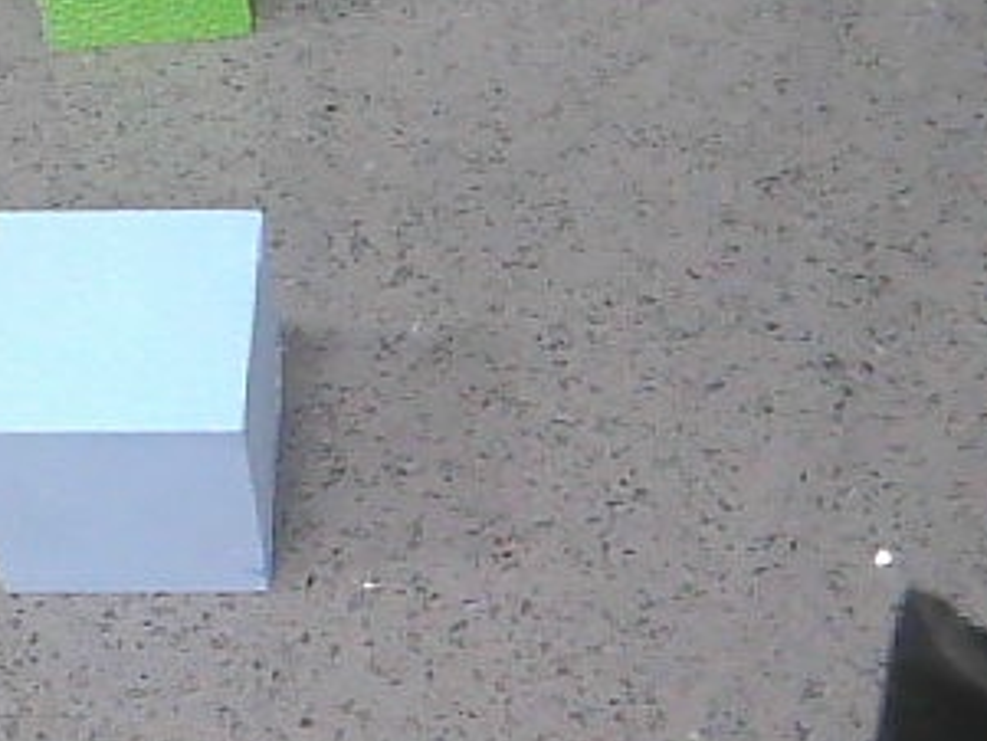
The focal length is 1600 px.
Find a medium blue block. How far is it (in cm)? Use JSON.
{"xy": [109, 427], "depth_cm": 31.1}
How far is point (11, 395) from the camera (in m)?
0.32
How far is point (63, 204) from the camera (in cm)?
43.8
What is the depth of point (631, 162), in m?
0.44
